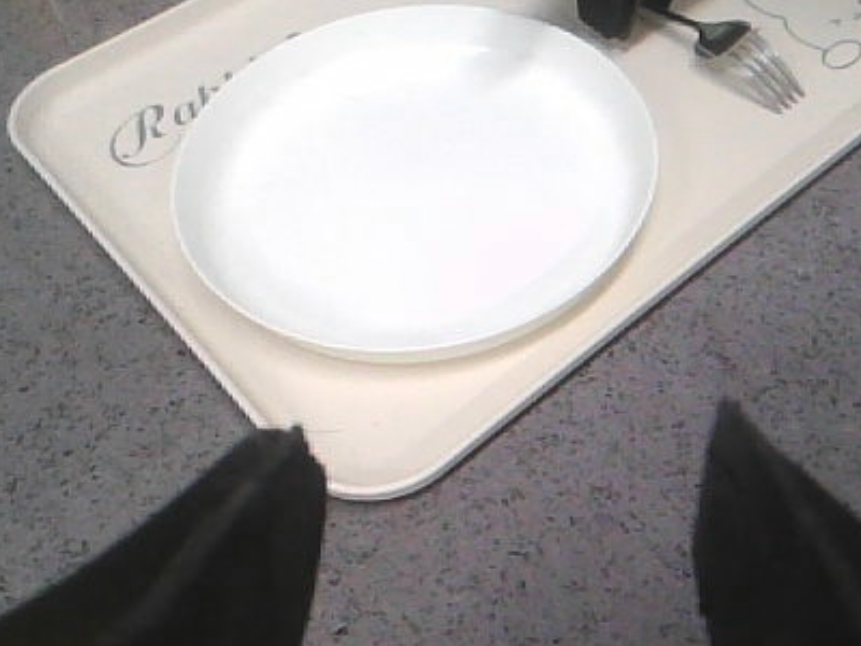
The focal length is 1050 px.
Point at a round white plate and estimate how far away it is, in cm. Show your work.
Pixel: (414, 179)
Opposite edges: (175, 181), (653, 181)
Size in the image = 653 - 175 = 478 px
Real size ≈ 18.0 cm
Depth = focal length * real size / size in the image = 1050 * 18.0 / 478 = 39.5 cm
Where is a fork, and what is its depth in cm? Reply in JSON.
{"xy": [730, 41], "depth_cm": 44.9}
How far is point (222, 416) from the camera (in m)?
0.356
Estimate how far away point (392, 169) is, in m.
0.420
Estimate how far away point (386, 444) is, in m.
0.344
